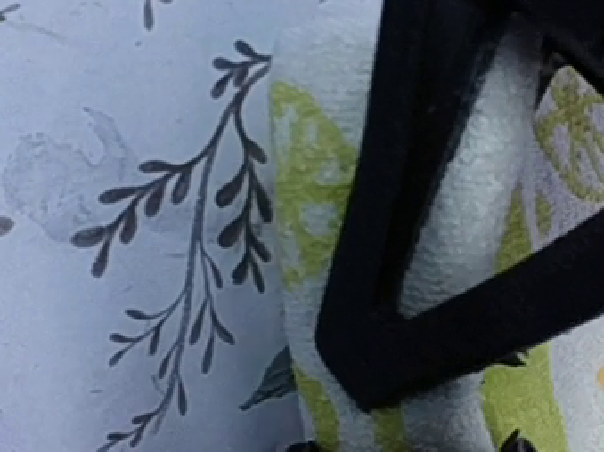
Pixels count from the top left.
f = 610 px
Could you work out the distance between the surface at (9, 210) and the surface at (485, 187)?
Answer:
0.075 m
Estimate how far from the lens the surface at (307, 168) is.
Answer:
0.098 m
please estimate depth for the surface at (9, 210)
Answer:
0.094 m
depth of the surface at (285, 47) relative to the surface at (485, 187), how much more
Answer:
0.022 m
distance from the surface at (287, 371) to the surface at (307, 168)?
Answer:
0.040 m
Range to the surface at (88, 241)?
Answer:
0.099 m
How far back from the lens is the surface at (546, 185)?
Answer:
0.121 m
